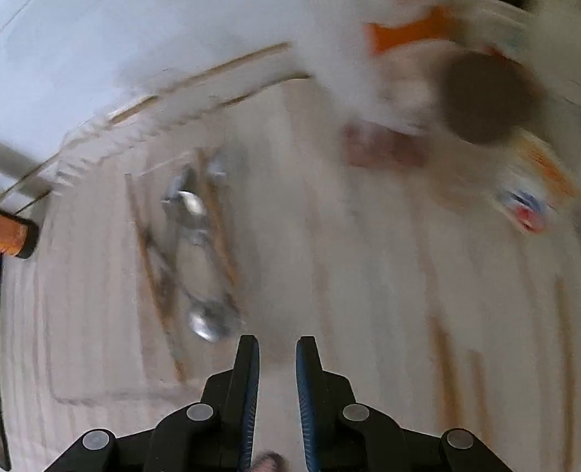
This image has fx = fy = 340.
Q1. Which object has the greater depth, pixel (278, 56) or pixel (262, 4)? Reply in plain English.
A1. That would be pixel (278, 56).

Q2. Which object has the greater depth, pixel (274, 96) or pixel (131, 378)? Reply in plain English.
A2. That would be pixel (274, 96).

Q3. Which object has the greater depth, pixel (204, 42) or pixel (423, 323)? Reply in plain English.
A3. That would be pixel (204, 42).

Q4. i need the depth for pixel (428, 279)
I need it in inches. Reply in plain English.
A4. Looks like 9.4 inches.

Q5. What's the spatial distance between pixel (428, 279) and pixel (274, 96) (inches)? Reply in plain English.
A5. Somewhere around 9.1 inches.

